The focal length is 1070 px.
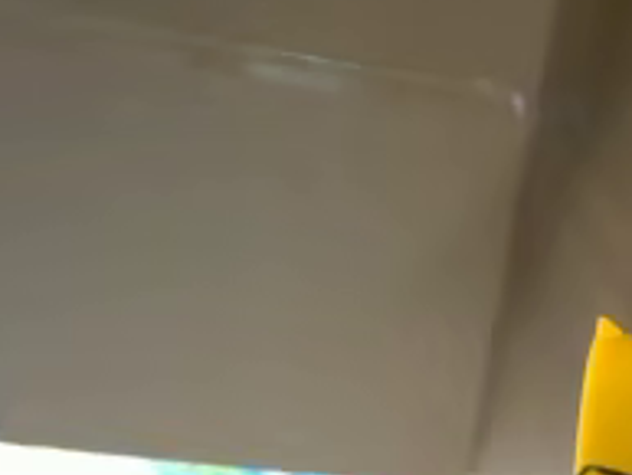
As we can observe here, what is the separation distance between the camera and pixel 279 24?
964 mm

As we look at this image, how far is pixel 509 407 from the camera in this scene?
3.044ft

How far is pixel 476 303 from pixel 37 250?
1.310 feet

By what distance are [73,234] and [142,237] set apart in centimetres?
5.9

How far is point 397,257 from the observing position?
3.371ft

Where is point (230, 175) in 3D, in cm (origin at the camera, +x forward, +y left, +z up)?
(101.3, 7.1, 5.8)

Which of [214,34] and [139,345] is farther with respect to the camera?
[139,345]

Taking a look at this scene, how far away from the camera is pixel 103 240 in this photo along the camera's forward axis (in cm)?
104.1

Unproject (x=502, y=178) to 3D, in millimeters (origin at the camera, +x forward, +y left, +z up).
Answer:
(993, -176, 55)

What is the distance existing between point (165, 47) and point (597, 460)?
896 mm

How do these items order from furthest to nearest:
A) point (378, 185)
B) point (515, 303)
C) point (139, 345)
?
point (139, 345) → point (378, 185) → point (515, 303)

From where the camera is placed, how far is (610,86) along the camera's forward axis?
719 mm

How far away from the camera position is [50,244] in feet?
3.43

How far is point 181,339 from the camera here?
1.07m

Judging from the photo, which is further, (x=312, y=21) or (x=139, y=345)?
(x=139, y=345)

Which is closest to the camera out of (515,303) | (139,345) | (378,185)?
(515,303)

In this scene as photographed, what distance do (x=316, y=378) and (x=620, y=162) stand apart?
18.75 inches

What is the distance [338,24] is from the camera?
0.96 meters

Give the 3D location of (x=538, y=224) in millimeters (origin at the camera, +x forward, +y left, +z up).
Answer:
(892, -189, 10)

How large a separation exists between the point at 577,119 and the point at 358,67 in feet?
0.79

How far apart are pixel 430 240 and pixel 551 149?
17.9 cm

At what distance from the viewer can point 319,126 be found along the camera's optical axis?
0.99m
